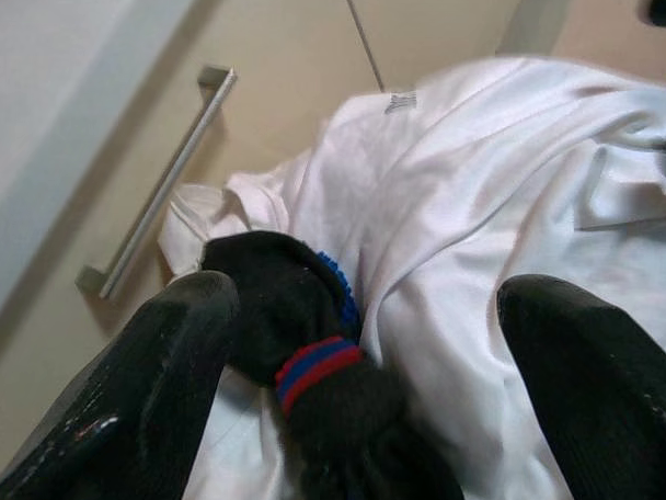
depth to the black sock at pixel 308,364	17 centimeters
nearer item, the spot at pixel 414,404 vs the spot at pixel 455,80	the spot at pixel 414,404
